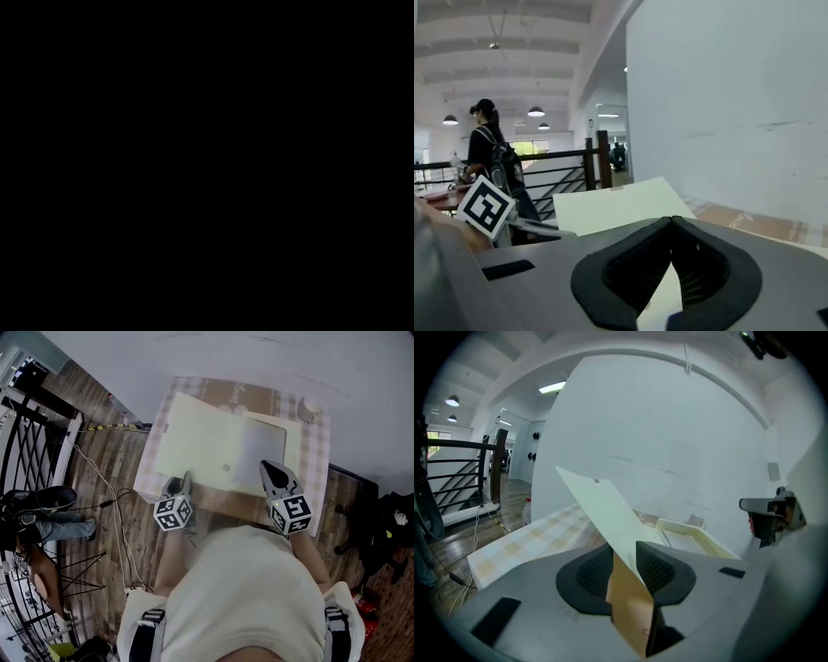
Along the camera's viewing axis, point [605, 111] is 4755 mm out.
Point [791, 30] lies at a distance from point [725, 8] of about 278 mm.
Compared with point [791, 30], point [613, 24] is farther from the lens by 1083 mm.
